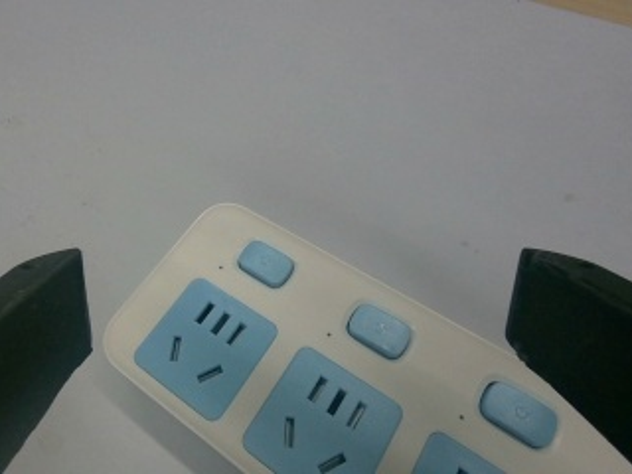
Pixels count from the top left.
Prompt: the blue rounded button at x=265, y=263 how wide
(in centimeters)
Response: 1.1 centimeters.

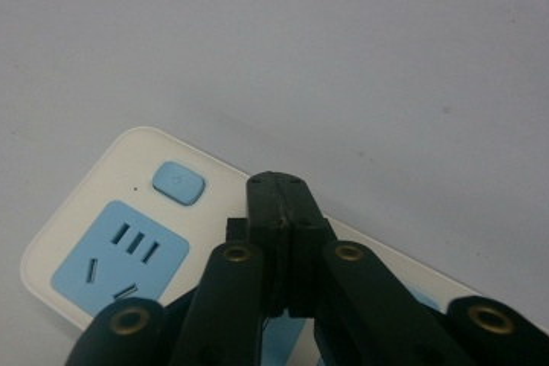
Prompt: the small pale blue rounded button at x=180, y=182 how wide
(A) 1.2 centimeters
(B) 2.5 centimeters
Response: (A)

